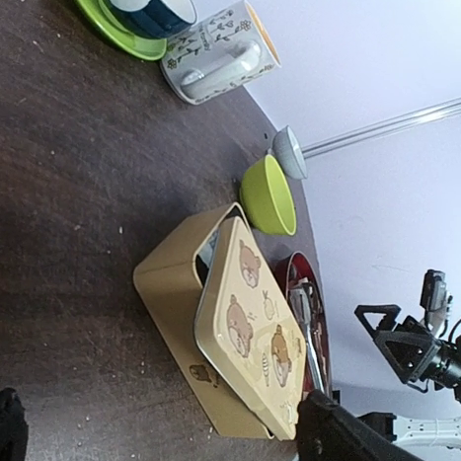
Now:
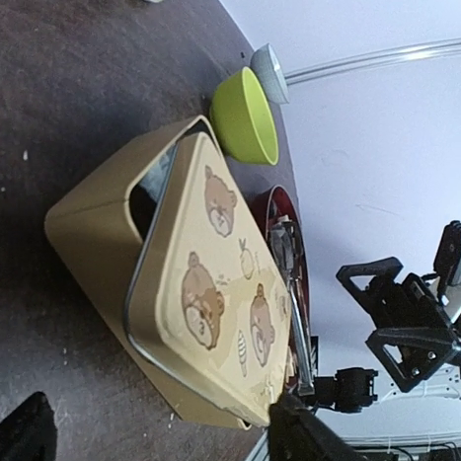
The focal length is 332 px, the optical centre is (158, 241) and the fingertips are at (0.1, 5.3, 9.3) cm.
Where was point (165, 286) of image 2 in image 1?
[218, 312]
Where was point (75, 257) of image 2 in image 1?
[154, 299]
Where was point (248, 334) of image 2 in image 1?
[270, 358]
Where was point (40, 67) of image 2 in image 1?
[126, 167]
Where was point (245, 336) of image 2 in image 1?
[267, 358]
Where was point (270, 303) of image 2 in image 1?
[288, 341]
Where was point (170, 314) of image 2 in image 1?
[221, 328]
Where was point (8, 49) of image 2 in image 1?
[106, 154]
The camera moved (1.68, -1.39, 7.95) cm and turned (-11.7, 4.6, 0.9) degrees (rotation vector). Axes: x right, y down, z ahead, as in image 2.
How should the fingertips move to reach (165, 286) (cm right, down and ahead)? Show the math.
Match in image 1: (218, 312)
Lens distortion: small
Corrected for the turn = (218, 312) rotated by (11.7, -4.6, -0.9) degrees = (190, 242)
Disparity in y = 242 - 286 = -44 px
Pixels from centre = 242 - 241 = 1 px
Depth = (focal length * move down - pixels from centre * move ahead) / disparity = (332 * (-1.39) - 1 * 7.95) / (-44) = (-461.48 - 7.95) / (-44) = -469.43 / (-44) = 10.7 cm
Right of the camera = (x - centre x) * depth / focal length = (165 - 158) * 10.7 / 332 = 0.2 cm
Down from the camera = (y - centre y) * depth / focal length = (286 - 241) * 10.7 / 332 = 1.5 cm
From the fingertips = (right, down, depth) - fingertips = (0.2, 1.5, 10.7) - (0.1, 5.3, 9.3) = (0.1, -3.8, 1.4) cm
Between the fingers? no
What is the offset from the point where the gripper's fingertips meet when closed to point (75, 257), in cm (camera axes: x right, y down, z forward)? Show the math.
Match in image 1: (154, 299)
Lens distortion: small
Corrected for the turn = (154, 299) rotated by (11.7, -4.6, -0.9) degrees = (128, 231)
Disparity in x = 128 - 75 = 53 px
Pixels from centre = 128 - 158 = -30 px
Depth = (focal length * move right - pixels from centre * move ahead) / disparity = (332 * 1.68 - (-30) * 7.95) / 53 = (557.76 - (-238.5)) / 53 = 796.26 / 53 = 15.0 cm
Right of the camera: about -3.9 cm
Down from the camera: about 0.7 cm
From the fingertips = (right, down, depth) - fingertips = (-3.9, 0.7, 15.0) - (0.1, 5.3, 9.3) = (-4.0, -4.6, 5.7) cm
Between the fingers? no
